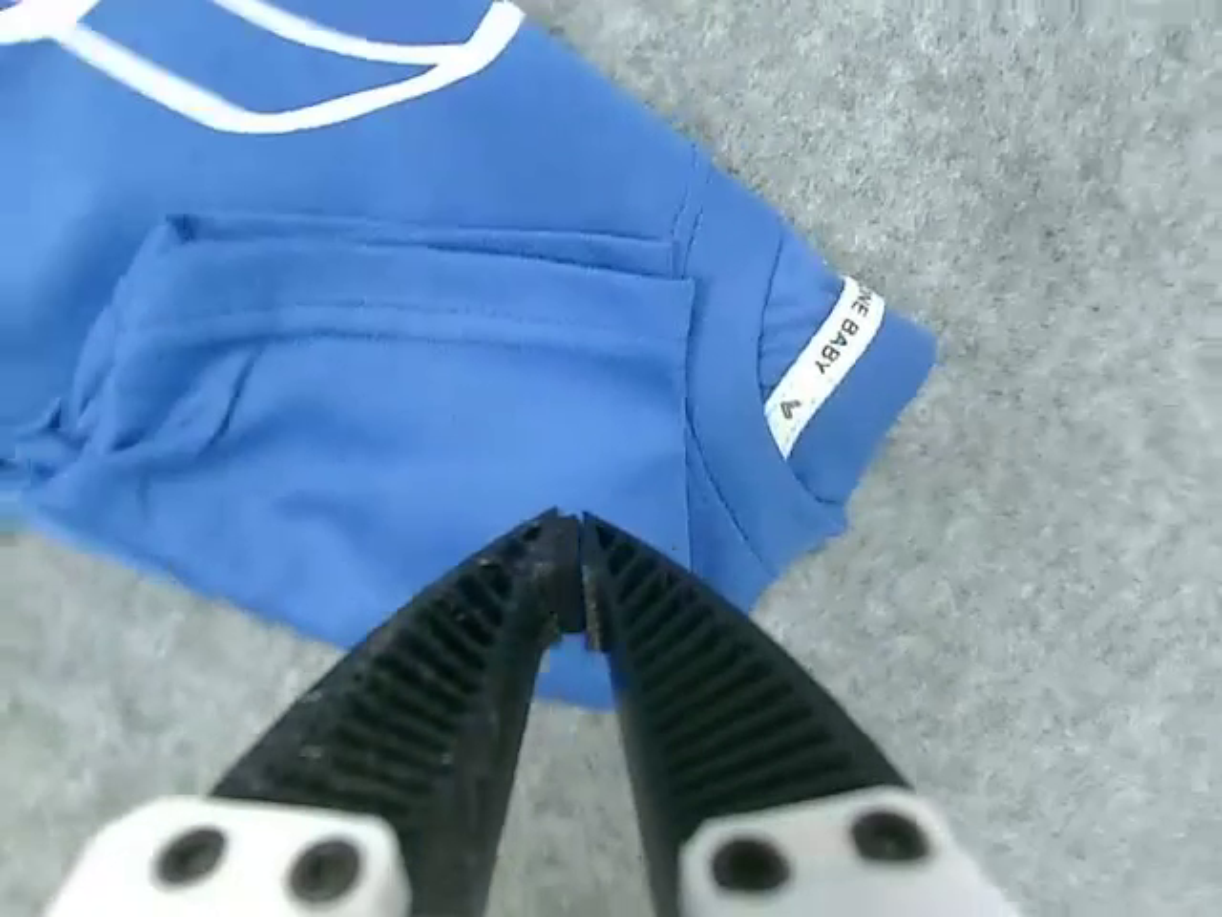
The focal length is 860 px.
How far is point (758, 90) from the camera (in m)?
0.190
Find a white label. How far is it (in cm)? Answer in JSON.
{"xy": [842, 339], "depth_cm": 18.6}
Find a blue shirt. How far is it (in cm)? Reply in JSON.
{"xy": [371, 287], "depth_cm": 17.3}
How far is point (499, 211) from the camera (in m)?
0.178
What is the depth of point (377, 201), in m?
0.173
